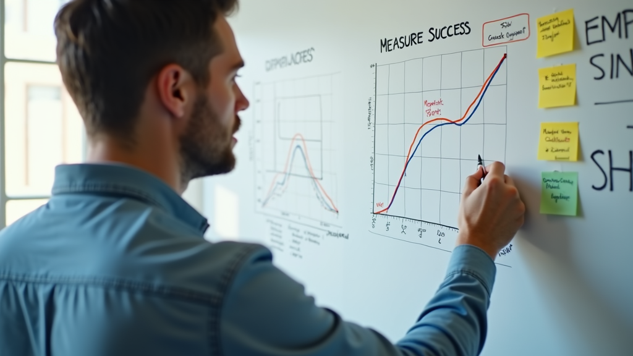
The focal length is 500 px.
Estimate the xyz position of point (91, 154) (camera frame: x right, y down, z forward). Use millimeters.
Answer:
(-368, -39, 815)

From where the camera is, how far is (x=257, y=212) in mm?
1863

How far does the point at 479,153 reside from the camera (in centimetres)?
103

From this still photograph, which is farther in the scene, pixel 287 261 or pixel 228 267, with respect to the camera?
pixel 287 261

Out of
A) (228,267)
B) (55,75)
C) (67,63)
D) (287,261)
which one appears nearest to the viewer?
(228,267)

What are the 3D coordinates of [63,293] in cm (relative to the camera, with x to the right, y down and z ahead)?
(-34, 16, 67)

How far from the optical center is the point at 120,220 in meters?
0.69

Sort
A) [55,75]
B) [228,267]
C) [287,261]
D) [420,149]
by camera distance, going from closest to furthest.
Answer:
[228,267] < [420,149] < [287,261] < [55,75]

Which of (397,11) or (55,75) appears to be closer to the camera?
(397,11)

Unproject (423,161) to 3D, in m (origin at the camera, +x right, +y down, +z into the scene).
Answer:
(0.25, -0.04, 1.15)

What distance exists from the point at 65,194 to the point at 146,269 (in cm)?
25

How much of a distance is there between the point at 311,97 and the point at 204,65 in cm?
73

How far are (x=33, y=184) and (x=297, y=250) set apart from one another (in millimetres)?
1474

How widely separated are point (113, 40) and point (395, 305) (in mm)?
897

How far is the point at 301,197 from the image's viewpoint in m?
1.60

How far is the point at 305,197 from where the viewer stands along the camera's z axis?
5.21 feet

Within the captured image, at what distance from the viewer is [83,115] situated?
2.73ft

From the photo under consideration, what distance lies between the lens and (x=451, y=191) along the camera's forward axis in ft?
3.54

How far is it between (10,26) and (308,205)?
1.70 metres

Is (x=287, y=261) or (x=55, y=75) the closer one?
(x=287, y=261)

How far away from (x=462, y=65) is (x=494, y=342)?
58 cm

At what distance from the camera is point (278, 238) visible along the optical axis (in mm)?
1747

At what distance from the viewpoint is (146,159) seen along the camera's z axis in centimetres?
79
